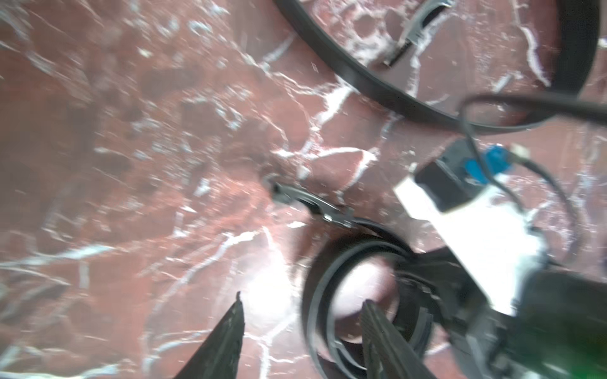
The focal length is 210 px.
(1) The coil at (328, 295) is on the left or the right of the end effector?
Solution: Right
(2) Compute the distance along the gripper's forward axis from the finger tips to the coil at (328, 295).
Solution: 6.4 centimetres
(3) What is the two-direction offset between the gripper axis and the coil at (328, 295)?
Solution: Right 2.2 centimetres, down 7.4 centimetres
